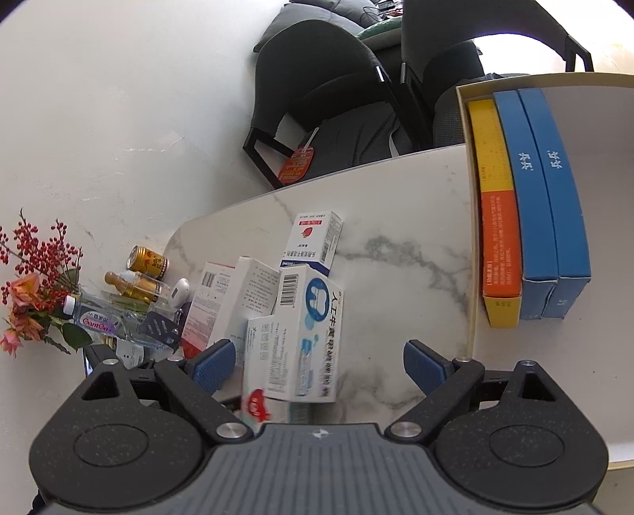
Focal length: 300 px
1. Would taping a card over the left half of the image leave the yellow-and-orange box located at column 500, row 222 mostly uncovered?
yes
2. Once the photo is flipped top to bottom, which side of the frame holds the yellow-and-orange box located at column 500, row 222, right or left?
right
